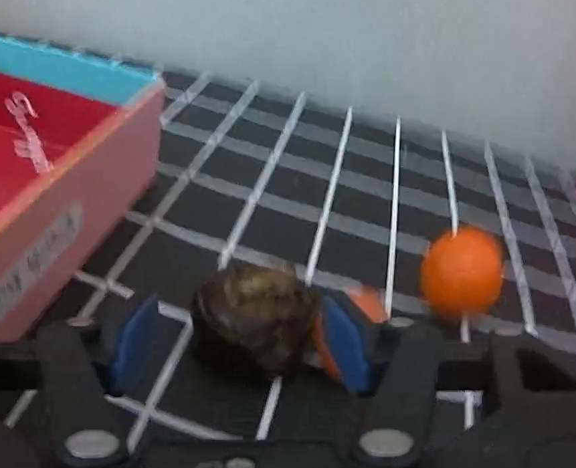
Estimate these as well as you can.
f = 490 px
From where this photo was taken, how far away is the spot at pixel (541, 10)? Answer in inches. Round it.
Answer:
14 in.
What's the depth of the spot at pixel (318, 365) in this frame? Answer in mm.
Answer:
About 193 mm.
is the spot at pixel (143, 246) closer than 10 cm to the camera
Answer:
No
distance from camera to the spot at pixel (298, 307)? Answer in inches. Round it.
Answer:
Roughly 7 in.
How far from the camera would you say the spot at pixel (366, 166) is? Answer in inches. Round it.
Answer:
Roughly 13 in.
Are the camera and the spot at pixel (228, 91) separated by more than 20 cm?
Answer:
Yes
